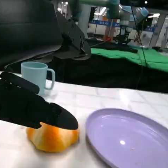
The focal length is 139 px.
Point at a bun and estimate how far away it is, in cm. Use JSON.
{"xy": [52, 137], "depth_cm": 23.8}
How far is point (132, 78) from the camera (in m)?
0.839
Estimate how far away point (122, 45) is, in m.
1.279
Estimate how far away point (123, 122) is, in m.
0.345
